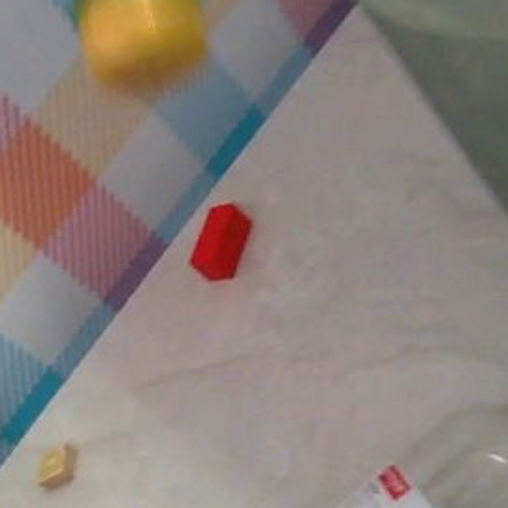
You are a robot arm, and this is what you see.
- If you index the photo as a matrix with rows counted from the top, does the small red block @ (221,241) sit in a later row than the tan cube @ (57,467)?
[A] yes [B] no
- [B]
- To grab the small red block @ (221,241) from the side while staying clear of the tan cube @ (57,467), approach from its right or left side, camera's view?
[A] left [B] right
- [B]
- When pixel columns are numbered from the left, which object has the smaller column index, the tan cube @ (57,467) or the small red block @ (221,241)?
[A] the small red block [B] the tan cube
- [B]
